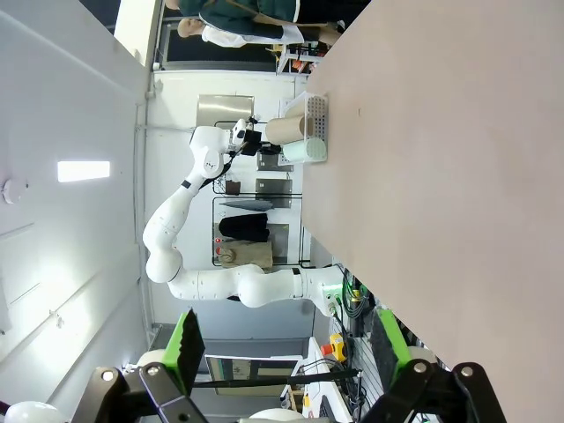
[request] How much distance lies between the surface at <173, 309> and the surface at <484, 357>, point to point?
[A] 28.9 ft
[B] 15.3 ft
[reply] B
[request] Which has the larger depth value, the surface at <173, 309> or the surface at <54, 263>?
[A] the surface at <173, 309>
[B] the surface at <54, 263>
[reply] A
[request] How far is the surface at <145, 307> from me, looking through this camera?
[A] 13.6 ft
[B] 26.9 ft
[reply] A
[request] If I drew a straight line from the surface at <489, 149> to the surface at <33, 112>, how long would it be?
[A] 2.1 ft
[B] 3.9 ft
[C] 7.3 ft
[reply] C
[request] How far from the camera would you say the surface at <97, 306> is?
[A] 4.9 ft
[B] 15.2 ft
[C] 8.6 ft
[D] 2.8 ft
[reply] C
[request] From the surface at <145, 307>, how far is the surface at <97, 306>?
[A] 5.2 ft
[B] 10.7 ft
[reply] A
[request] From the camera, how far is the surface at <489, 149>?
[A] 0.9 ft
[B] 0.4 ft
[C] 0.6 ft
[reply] A
